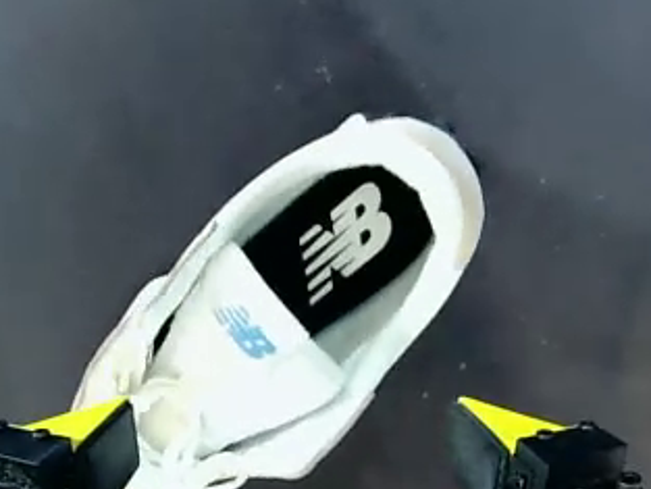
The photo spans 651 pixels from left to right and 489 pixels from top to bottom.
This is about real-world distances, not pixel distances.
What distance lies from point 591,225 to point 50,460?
28.4cm

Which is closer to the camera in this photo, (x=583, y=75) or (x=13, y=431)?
(x=13, y=431)

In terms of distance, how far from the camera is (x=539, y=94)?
0.771 feet

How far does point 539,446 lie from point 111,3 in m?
0.328

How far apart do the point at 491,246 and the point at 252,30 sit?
0.191 m

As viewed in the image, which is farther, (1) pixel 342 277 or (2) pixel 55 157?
(2) pixel 55 157

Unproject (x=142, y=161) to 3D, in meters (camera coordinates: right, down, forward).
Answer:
(-0.112, -0.051, 0.252)

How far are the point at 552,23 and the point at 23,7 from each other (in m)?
0.384

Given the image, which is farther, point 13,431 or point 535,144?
point 535,144

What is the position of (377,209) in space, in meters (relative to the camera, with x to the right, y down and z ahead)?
(0.024, -0.016, 0.201)

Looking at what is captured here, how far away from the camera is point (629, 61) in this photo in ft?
0.748

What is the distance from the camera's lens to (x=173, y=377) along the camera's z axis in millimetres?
167

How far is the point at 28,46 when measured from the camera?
0.250 metres

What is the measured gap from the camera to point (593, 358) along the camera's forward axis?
0.245m

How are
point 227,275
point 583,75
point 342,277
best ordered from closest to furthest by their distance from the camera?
point 227,275, point 342,277, point 583,75

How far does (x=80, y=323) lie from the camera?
263mm

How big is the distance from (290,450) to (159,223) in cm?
16.2

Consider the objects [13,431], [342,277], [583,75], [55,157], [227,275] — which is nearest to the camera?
[13,431]

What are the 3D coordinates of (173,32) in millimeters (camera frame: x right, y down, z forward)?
(-94, -135, 244)

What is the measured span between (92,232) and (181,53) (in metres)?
0.128

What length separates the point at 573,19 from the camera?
22.9 centimetres

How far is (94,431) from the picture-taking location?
0.079 meters

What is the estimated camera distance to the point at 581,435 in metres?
0.075
